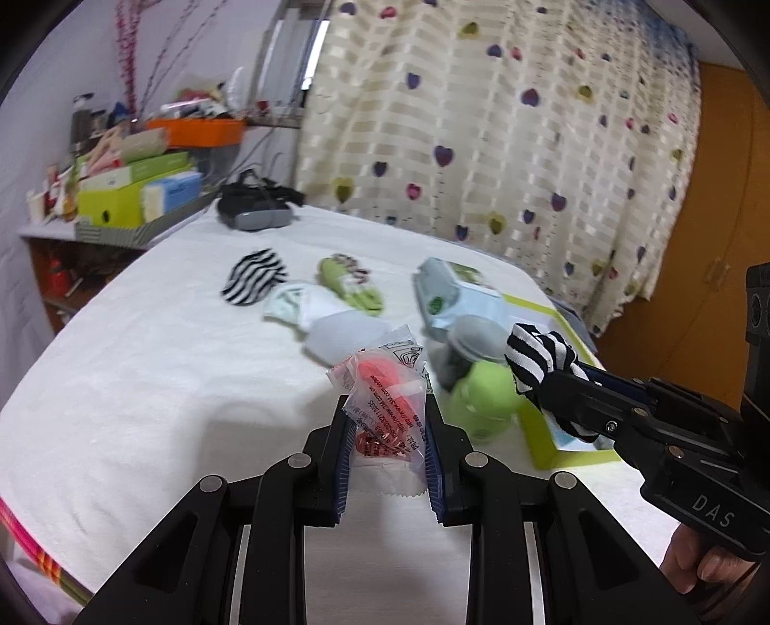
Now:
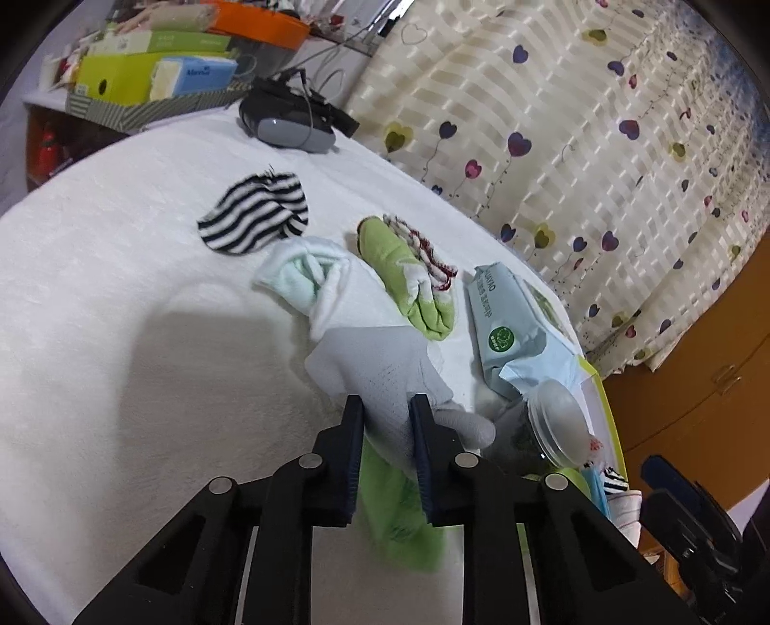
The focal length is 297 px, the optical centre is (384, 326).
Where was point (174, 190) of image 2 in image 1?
[198, 278]
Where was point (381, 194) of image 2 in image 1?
[338, 241]
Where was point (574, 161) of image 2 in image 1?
[494, 148]
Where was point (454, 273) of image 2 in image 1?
[367, 271]
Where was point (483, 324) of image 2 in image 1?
[425, 301]
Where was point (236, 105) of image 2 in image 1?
[212, 206]
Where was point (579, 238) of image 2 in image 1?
[526, 212]
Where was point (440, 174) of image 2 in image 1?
[388, 206]
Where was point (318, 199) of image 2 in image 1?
[295, 259]
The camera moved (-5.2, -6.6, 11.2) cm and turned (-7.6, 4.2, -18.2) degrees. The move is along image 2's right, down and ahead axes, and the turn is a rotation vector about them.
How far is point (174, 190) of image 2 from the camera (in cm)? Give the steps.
Match in image 1: (198, 278)
Lens distortion: too large to triangulate
Estimated depth ≈ 17.9 cm
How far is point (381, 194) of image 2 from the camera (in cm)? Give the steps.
Match in image 1: (338, 241)
Lens distortion: too large to triangulate
Estimated depth ≈ 37.3 cm
